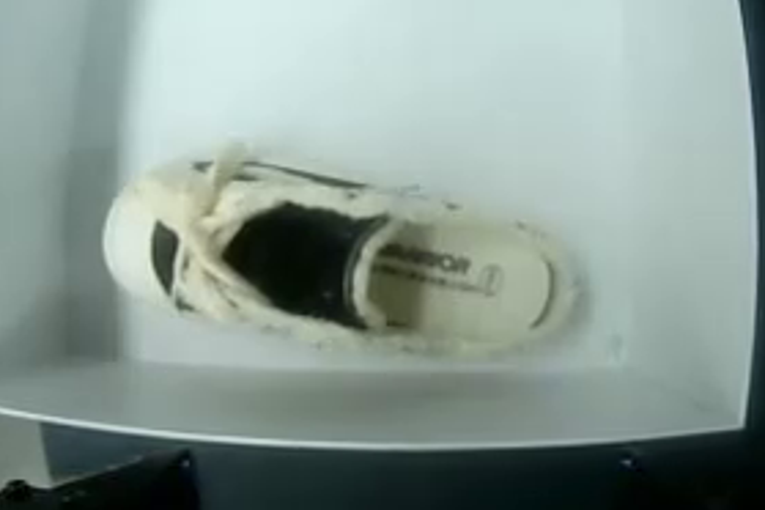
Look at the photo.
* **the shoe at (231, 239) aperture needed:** 8 cm
